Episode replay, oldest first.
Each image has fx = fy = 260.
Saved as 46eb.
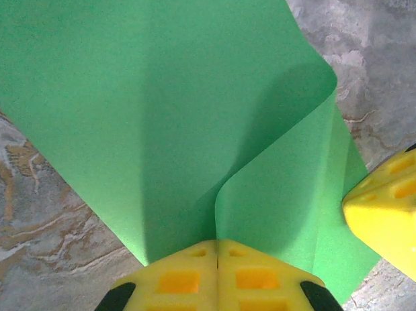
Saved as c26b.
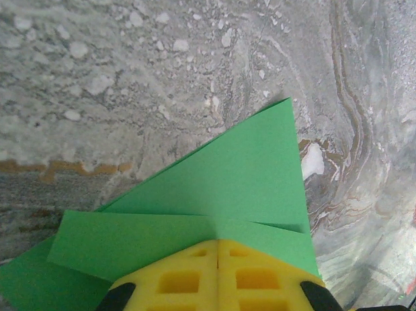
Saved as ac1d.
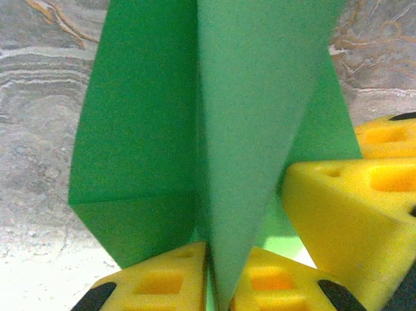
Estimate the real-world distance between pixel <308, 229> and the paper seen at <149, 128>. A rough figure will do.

2 inches

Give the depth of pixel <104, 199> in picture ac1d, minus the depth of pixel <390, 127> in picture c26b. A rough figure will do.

-3 inches

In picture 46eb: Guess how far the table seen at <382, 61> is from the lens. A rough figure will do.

5 inches

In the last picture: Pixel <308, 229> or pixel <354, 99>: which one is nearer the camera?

pixel <308, 229>

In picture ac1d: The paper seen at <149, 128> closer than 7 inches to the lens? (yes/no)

yes

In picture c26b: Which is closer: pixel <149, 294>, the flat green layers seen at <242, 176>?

pixel <149, 294>

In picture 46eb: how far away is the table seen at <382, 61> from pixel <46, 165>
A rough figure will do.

6 inches

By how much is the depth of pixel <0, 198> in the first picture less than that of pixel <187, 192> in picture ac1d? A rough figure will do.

1 inch

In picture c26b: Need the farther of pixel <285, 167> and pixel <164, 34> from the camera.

pixel <285, 167>

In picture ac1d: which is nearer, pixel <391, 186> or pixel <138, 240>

pixel <391, 186>

